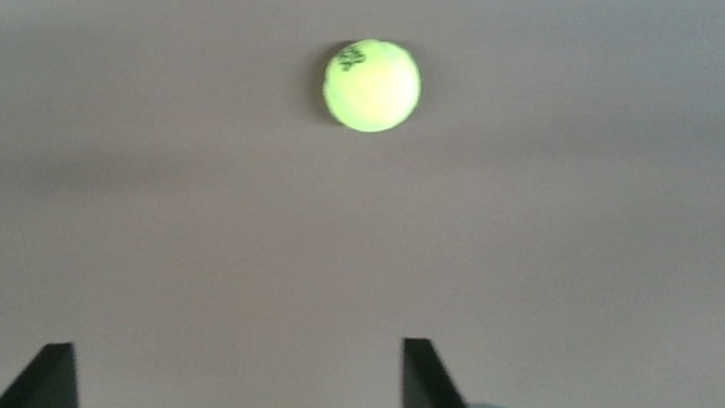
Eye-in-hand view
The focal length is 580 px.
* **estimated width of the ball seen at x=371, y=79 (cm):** 7.0
